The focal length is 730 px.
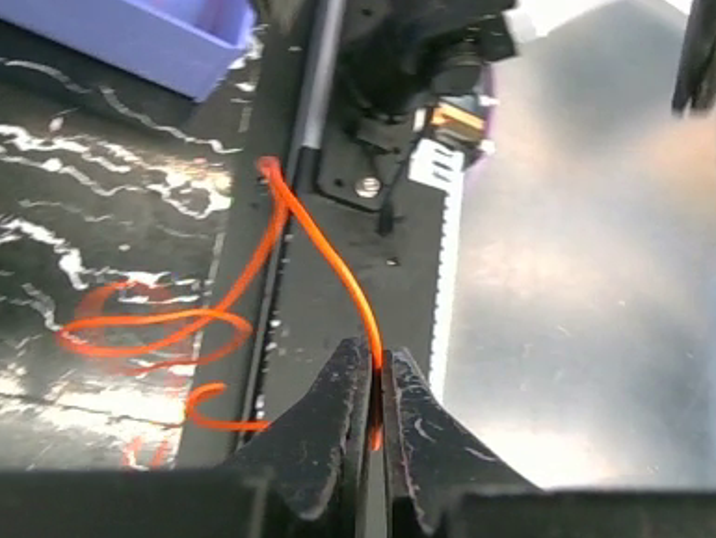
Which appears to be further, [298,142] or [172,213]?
[298,142]

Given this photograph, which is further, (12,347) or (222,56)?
(222,56)

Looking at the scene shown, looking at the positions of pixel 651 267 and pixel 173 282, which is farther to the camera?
pixel 651 267

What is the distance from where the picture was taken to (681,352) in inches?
25.15

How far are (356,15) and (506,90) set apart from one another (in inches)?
5.97

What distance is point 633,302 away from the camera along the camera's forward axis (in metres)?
0.623

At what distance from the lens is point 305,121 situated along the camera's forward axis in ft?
1.631

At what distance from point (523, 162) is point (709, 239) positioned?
24.2 centimetres

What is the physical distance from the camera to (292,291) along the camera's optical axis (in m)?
0.464

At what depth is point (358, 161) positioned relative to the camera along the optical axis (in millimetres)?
502

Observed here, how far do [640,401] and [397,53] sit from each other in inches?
13.98

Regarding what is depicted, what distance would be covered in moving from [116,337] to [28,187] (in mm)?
95

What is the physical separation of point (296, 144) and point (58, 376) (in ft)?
0.703

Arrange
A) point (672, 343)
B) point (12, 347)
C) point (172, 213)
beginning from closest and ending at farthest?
point (12, 347), point (172, 213), point (672, 343)

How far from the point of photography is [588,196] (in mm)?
625

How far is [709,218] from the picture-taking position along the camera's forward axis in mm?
705

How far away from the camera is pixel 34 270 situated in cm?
39.4

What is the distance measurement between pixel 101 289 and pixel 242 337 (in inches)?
3.43

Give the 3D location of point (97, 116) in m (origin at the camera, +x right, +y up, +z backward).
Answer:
(-0.152, 0.089, -0.429)

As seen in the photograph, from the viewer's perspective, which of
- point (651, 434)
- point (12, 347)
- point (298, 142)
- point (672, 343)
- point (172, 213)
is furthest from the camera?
point (672, 343)

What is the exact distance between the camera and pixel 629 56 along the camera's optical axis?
699 mm

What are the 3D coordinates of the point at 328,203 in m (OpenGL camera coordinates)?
(-0.020, 0.044, -0.489)

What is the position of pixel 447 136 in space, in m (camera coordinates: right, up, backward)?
(0.069, 0.101, -0.553)
